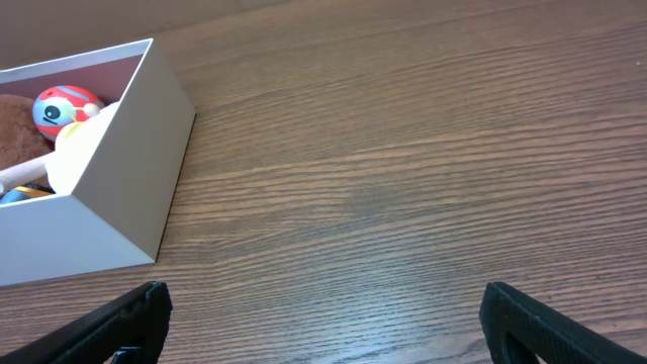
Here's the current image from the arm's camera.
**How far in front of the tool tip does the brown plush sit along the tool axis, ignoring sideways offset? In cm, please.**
20.2 cm

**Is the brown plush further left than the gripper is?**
yes

